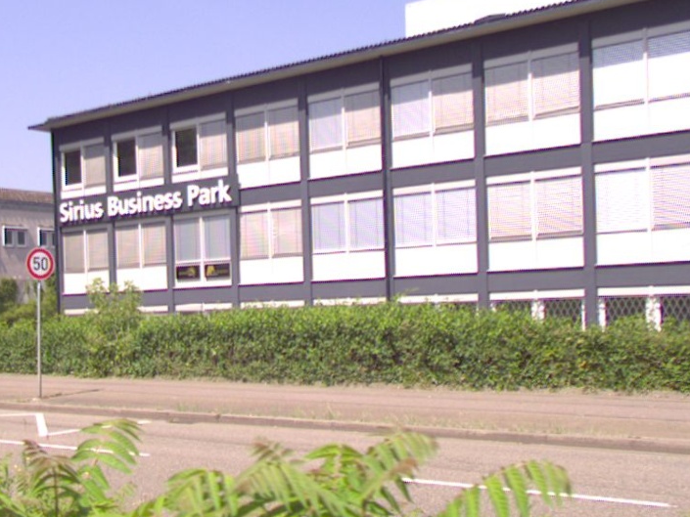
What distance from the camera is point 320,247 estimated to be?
34.9 meters

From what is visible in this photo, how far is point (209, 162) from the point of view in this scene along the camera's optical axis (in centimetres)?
3728

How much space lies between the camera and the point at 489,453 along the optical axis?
11.1 m

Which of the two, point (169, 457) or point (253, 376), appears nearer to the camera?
point (169, 457)

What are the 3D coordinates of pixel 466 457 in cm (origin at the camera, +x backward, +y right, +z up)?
(-1086, 128, -212)

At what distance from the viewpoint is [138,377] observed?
21499mm

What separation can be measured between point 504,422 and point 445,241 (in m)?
19.1

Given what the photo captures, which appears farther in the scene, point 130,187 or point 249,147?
point 130,187

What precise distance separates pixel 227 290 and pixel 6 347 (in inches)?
519

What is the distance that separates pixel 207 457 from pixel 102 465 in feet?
3.99

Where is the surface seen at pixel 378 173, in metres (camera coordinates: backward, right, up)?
(-33.55, 1.01, 2.76)

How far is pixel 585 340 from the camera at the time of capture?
16950 millimetres

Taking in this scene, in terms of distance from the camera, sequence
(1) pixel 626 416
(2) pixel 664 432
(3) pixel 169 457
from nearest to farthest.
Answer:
1. (3) pixel 169 457
2. (2) pixel 664 432
3. (1) pixel 626 416

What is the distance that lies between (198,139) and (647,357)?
24.5 m

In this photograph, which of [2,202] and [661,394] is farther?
[2,202]

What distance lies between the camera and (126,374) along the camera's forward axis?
2173 centimetres

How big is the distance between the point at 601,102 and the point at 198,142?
49.2 feet

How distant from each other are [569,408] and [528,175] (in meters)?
17.0

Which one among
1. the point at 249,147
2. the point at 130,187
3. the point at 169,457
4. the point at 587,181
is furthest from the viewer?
the point at 130,187

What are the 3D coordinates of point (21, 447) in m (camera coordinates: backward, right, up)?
(-11.74, -4.07, -2.30)

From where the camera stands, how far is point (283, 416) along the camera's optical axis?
14457 mm

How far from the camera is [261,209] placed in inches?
1417

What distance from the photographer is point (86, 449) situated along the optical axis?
38.2ft
